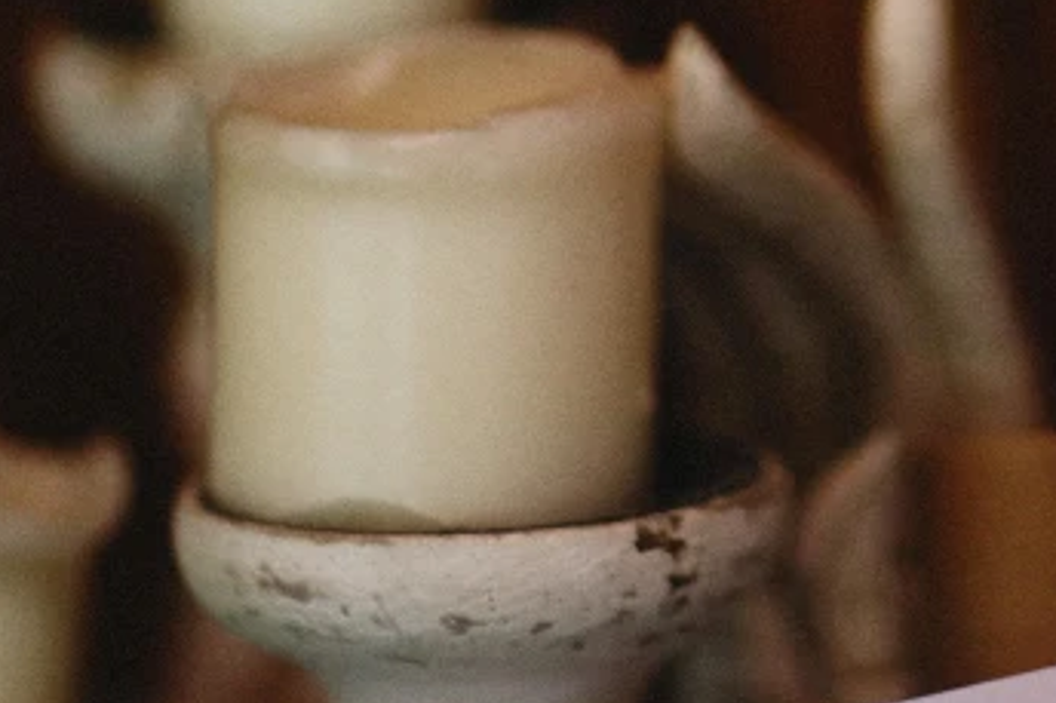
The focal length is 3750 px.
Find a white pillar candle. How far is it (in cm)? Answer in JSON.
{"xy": [434, 283], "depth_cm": 57.9}
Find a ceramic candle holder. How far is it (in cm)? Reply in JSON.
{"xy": [492, 621], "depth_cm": 56.4}
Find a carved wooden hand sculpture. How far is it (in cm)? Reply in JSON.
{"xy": [839, 317], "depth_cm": 67.0}
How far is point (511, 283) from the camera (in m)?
0.58
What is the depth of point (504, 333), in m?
0.58
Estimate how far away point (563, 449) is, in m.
0.59
